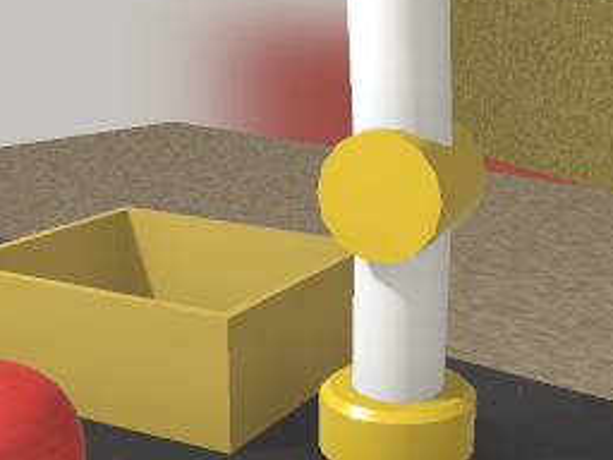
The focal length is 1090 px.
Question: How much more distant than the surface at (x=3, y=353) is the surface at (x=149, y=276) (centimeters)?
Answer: Roughly 13.3 centimeters

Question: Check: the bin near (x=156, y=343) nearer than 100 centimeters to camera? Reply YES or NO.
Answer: YES

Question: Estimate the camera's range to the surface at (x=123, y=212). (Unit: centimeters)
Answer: Roughly 70.5 centimeters

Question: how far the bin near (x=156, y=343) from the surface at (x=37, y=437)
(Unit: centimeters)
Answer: Roughly 11.8 centimeters

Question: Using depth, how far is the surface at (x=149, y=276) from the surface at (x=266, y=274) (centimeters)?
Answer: Roughly 8.9 centimeters

